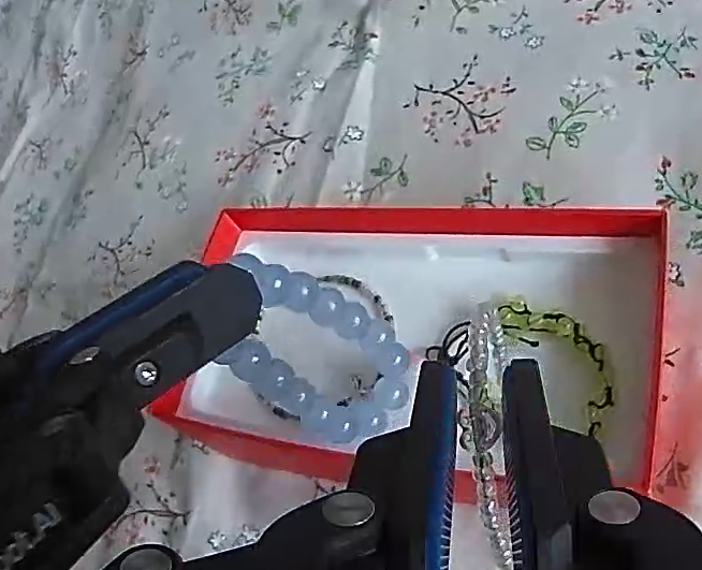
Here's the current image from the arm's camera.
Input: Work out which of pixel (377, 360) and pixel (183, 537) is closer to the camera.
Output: pixel (377, 360)
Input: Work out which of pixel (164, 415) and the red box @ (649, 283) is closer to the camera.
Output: red box @ (649, 283)
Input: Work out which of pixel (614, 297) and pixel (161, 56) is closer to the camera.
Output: pixel (614, 297)
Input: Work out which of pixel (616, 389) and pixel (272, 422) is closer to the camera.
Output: pixel (616, 389)
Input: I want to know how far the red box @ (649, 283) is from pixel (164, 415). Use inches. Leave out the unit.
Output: 7.1
